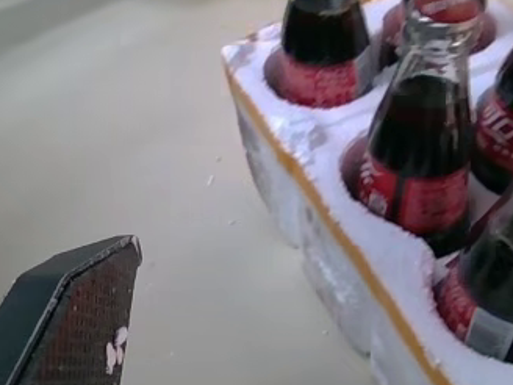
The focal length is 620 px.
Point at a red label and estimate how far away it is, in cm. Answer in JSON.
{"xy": [424, 205], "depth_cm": 27.8}
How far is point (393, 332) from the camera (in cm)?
26.6
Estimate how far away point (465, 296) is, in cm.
23.6
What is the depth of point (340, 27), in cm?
30.8
